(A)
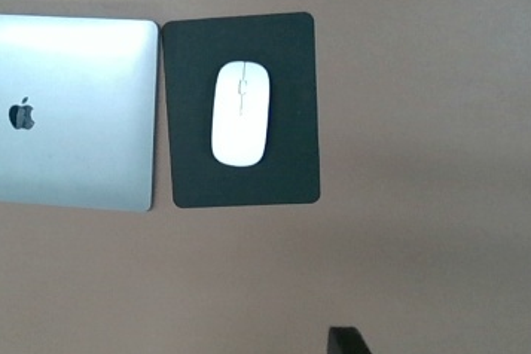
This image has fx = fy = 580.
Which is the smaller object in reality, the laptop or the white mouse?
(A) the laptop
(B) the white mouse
(B) the white mouse
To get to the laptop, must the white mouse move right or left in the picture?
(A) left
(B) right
(A) left
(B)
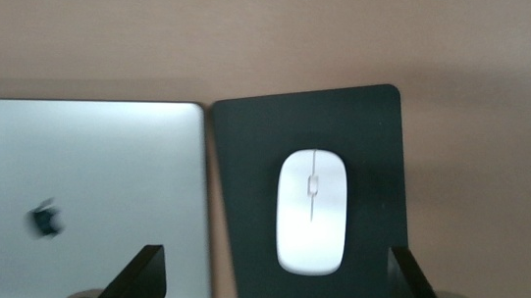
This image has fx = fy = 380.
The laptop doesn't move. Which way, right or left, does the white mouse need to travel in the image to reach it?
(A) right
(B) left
(B) left
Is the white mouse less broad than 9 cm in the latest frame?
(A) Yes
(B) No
(A) Yes
